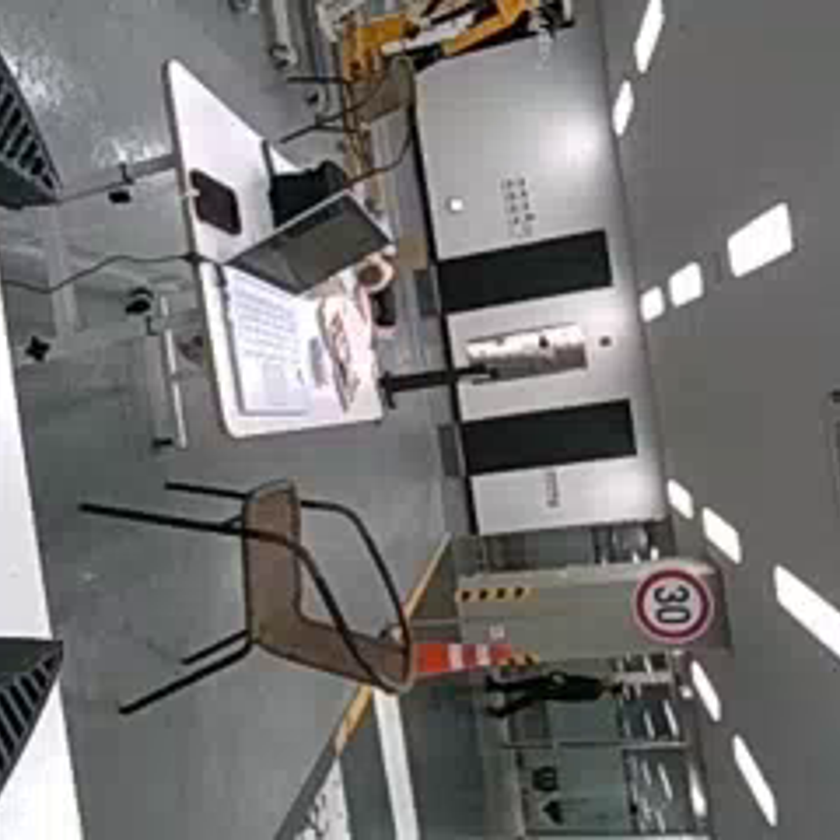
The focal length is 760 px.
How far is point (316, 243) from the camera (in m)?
1.30
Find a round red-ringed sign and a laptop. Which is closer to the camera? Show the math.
Round red-ringed sign: at (670, 603), depth ≈ 452.5 cm
Laptop: at (330, 236), depth ≈ 130.3 cm
Comparison: 130.3 < 452.5
Closer: laptop
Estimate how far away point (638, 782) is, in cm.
950.0
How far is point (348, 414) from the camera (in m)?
1.87
